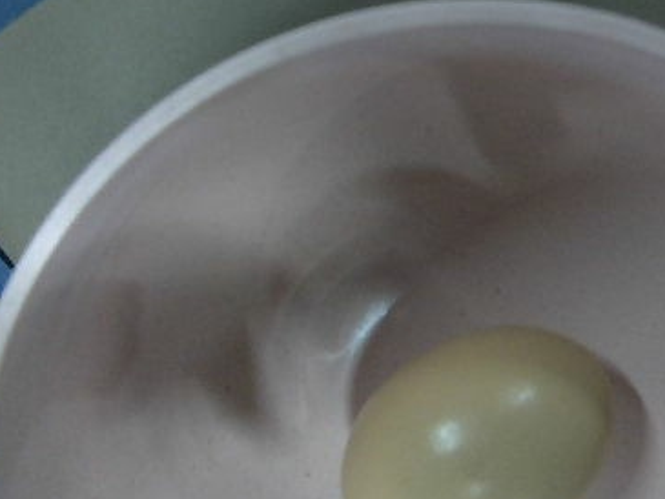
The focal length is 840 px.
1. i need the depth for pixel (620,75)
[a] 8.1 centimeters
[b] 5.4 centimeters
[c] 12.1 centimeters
c
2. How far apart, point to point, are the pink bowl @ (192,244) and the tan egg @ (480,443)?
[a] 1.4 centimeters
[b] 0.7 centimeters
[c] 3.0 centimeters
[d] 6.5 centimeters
d
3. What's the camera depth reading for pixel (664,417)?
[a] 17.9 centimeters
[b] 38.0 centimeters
a
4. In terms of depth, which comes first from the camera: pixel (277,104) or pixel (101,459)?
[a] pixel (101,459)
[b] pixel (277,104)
b
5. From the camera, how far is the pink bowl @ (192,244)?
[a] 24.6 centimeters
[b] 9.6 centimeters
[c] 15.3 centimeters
c
